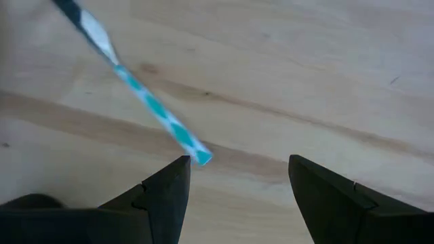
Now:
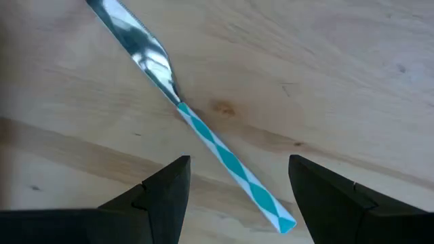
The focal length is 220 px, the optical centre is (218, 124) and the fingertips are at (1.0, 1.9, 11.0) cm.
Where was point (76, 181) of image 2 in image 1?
[41, 137]
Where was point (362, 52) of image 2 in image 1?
[239, 26]
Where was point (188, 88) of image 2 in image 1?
[124, 55]
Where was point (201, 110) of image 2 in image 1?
[134, 71]
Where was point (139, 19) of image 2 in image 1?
[88, 10]
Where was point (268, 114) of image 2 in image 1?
[182, 72]
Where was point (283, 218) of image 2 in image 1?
[201, 151]
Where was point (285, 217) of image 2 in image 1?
[203, 151]
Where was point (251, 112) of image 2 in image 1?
[170, 71]
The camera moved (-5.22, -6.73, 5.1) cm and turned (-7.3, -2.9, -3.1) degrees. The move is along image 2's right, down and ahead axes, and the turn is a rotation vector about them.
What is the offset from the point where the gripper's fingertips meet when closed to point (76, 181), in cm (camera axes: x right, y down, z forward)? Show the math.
Match in image 1: (41, 137)
Lens distortion: small
With the camera's turn undone = (41, 137) rotated by (7.3, 2.9, 3.1) degrees = (58, 100)
Parallax in y = 100 − 181 = -81 px
Pixels from centre = 100 − 124 = -24 px
Depth = (focal length × move down − pixels from centre × move ahead) / parallax = (220 × (-6.73) − (-24) × 5.1) / (-81) = (-1480.6 − (-122.4)) / (-81) = -1358.2 / (-81) = 16.8 cm
Right of the camera ≈ -11.0 cm
Down from the camera ≈ 4.5 cm
Offset = (right, down, depth) − fingertips = (-11.0, 4.5, 16.8) − (1.0, 1.9, 11.0) = (-12.0, 2.6, 5.8) cm
Is that point where the fingertips would close? no
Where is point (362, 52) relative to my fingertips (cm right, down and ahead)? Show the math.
Match in image 1: (239, 26)
Lens distortion: small
With the camera's turn undone = (239, 26) rotated by (7.3, 2.9, 3.1) degrees = (259, -9)
Parallax in x = 259 − 362 = -103 px
Pixels from centre = 259 − 218 = 41 px
Depth = (focal length × move right − pixels from centre × move ahead) / parallax = (220 × (-5.22) − 41 × 5.1) / (-103) = (-1148.4 − 209.1) / (-103) = -1357.5 / (-103) = 13.2 cm
Right of the camera = (x − centre x) × depth / focal length = (362 − 218) × 13.2 / 220 = 8.6 cm
Down from the camera = (y − centre y) × depth / focal length = (52 − 124) × 13.2 / 220 = -4.3 cm
Offset = (right, down, depth) − fingertips = (8.6, -4.3, 13.2) − (1.0, 1.9, 11.0) = (7.6, -6.2, 2.2) cm
Is that point where the fingertips would close? no
